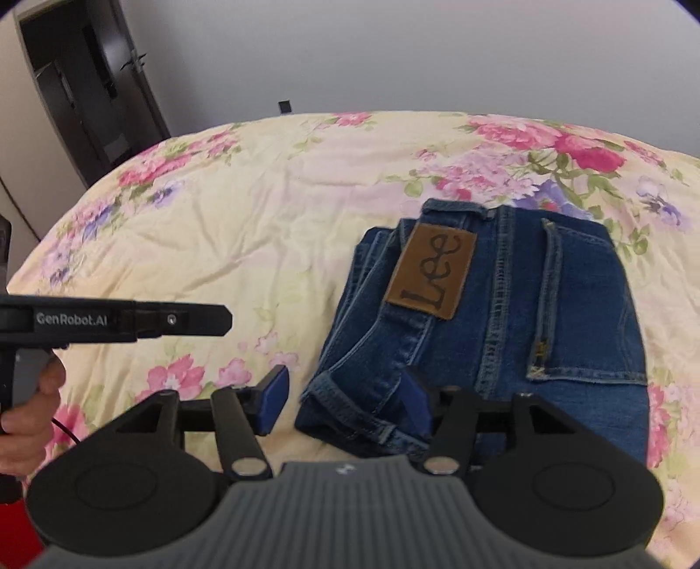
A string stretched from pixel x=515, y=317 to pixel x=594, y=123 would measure 1.704m.
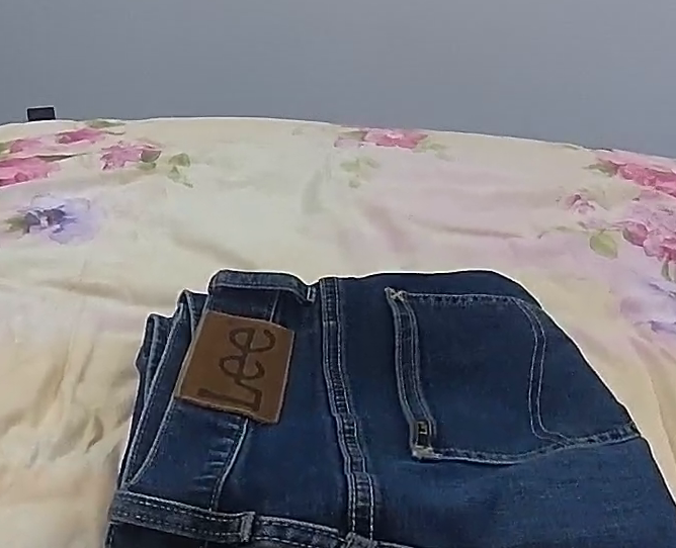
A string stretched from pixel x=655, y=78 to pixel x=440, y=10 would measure 0.602m.
